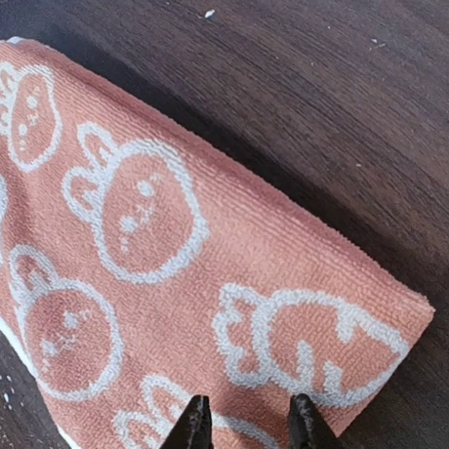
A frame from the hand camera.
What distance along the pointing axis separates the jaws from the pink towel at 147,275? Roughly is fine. 3 cm.
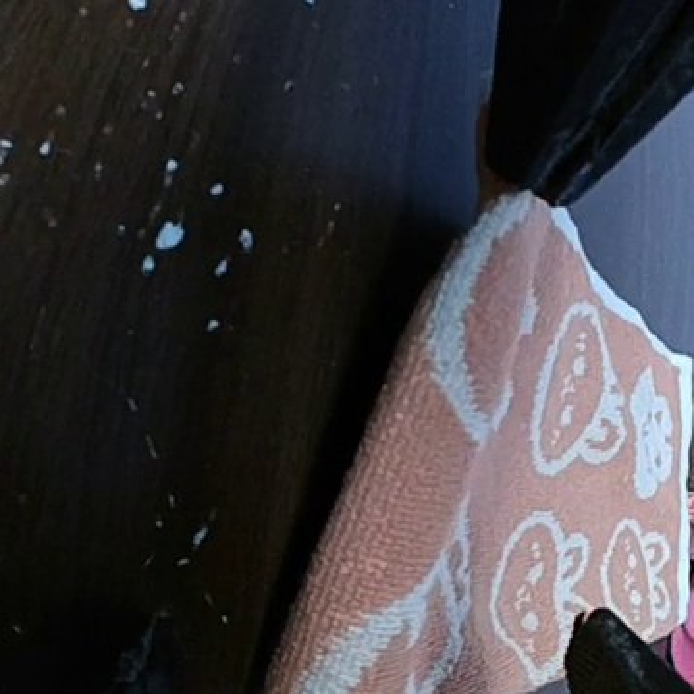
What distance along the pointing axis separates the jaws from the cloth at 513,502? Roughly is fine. 6 cm.
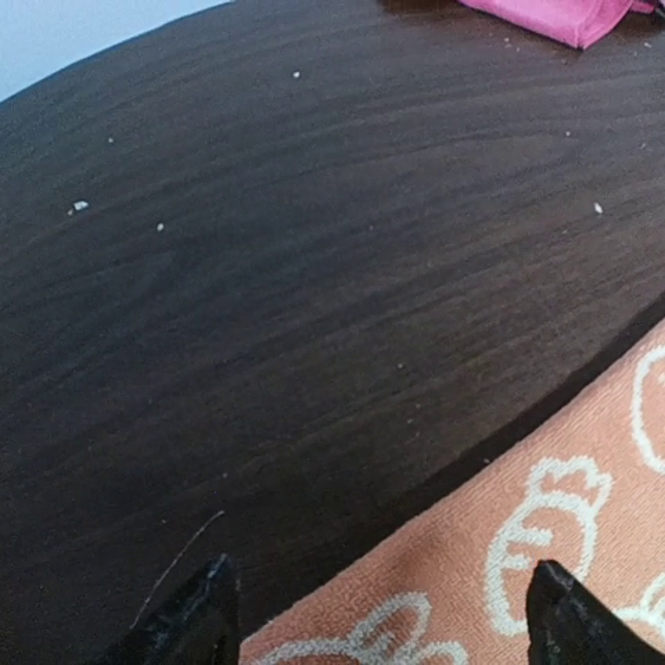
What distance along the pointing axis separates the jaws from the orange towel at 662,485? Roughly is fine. 4 cm.
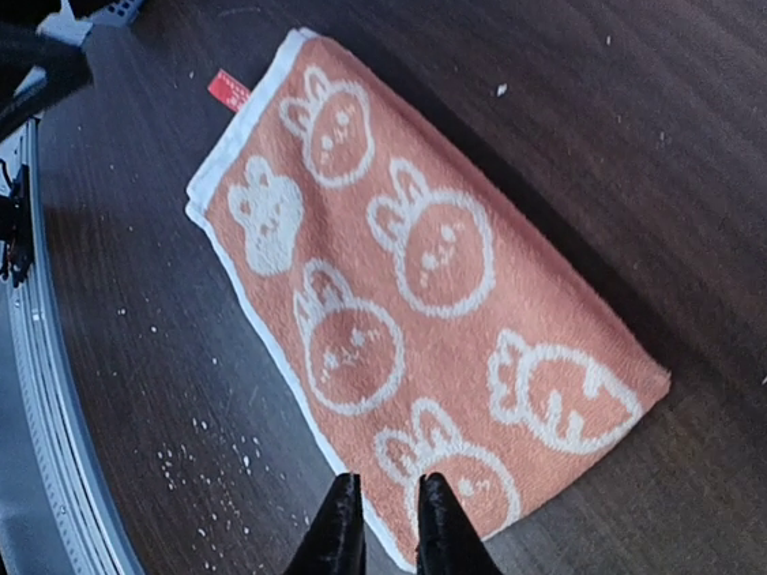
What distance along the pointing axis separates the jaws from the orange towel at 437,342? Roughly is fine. 8 cm.
